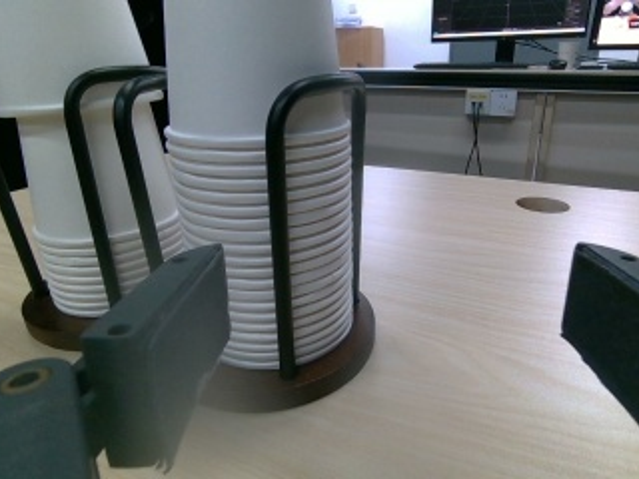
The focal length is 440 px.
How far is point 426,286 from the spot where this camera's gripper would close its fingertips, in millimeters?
169

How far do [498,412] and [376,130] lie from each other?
1.652 m

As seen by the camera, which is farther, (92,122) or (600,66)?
(600,66)

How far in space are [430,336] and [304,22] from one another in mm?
158

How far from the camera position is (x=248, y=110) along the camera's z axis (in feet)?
0.494

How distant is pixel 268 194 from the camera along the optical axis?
0.154 meters

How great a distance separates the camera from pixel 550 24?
158.0cm

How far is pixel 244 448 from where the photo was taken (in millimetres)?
167

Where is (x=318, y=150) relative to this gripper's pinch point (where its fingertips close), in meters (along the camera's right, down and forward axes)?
(-0.019, -0.040, 0.052)

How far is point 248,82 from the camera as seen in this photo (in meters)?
0.149

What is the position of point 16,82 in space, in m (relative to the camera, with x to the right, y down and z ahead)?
(-0.133, -0.069, 0.203)

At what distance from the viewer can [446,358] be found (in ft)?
0.678

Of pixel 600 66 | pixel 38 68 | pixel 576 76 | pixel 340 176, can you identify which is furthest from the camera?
pixel 600 66

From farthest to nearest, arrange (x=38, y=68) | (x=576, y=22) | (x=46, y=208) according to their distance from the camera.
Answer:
(x=576, y=22), (x=46, y=208), (x=38, y=68)

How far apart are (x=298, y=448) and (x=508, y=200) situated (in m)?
0.344

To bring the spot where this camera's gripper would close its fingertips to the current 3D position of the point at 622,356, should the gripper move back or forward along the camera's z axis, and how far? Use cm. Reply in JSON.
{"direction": "back", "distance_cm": 4.3}

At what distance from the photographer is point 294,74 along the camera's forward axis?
15.2 centimetres

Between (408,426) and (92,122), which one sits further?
(92,122)

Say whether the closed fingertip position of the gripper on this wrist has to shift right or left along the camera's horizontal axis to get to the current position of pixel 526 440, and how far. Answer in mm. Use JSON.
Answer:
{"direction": "right", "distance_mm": 60}

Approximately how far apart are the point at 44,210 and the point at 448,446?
213 millimetres

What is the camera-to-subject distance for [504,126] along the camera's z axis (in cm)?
149.7

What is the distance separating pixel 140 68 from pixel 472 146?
1526 millimetres

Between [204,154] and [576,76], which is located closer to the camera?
[204,154]

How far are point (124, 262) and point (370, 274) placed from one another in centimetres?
14.7

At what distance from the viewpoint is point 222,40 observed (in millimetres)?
145

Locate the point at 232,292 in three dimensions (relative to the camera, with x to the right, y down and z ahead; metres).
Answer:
(-0.034, 0.021, 0.177)

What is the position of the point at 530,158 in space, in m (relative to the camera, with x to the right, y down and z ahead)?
(0.753, -0.290, 1.487)
